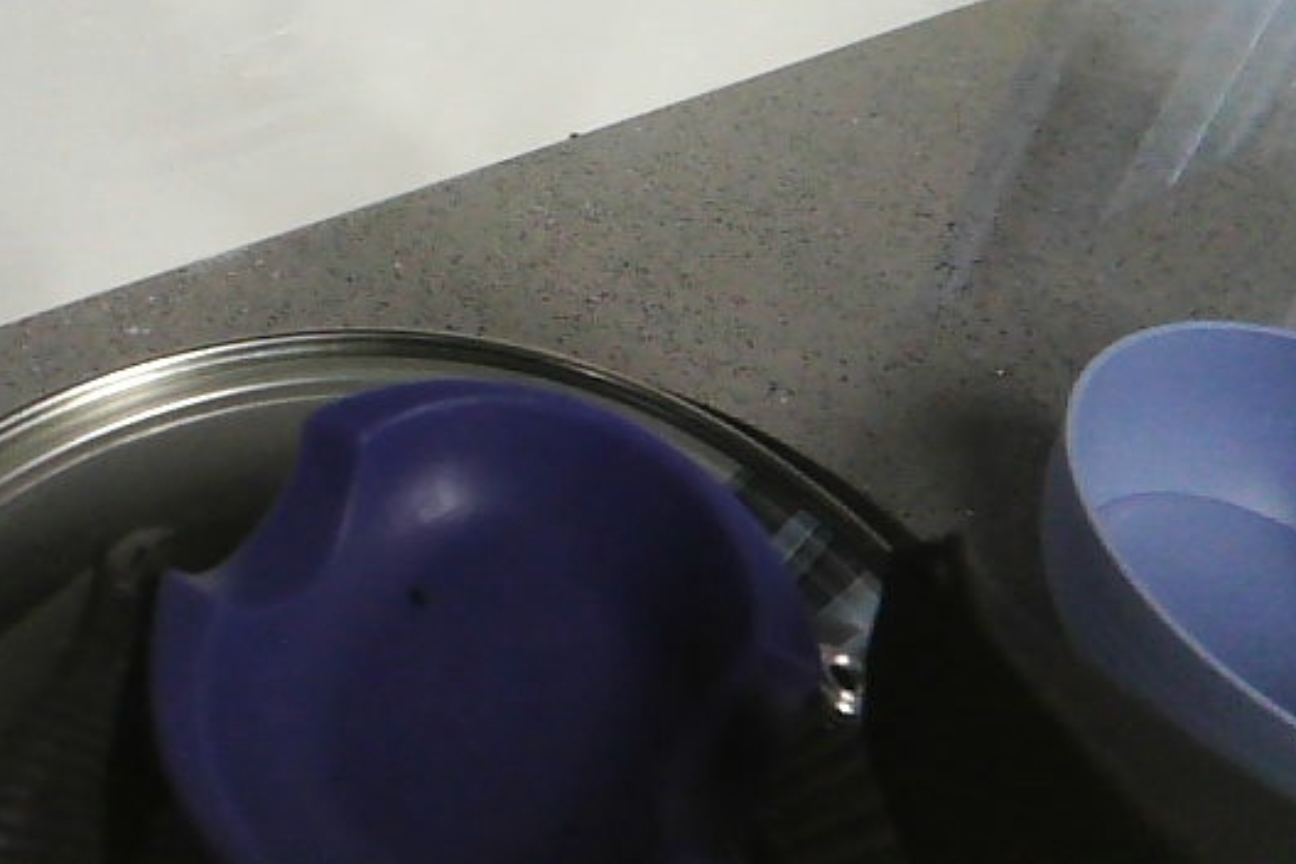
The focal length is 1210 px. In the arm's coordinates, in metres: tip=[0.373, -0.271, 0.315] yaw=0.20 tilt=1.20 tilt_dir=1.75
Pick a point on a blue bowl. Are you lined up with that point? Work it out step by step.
Blue bowl: at (489, 678)
Spot straight below the gripper: (537, 636)
Gap right in the image ≈ -0.005 m
Gap up in the image ≈ -0.004 m
Image right, in the arm's axes = (cos(yaw), sin(yaw)) = (cos(0.20), sin(0.20)) = (0.980, 0.199)
Image up, in the arm's axes = (-sin(yaw), cos(yaw)) = (-0.199, 0.980)
Move = gap right · image right + gap up · image up = -0.005 · (0.980, 0.199) + (-0.004) · (-0.199, 0.980) = (-0.004, -0.005) m
Goal = tip + move = (0.373, -0.271) + (-0.004, -0.005) = (0.369, -0.276) m
Distance to move = √((-0.004)² + (-0.005)²) = 0.006 m
Lined up (within 0.02 m)? 0.006 < 0.02, so yes
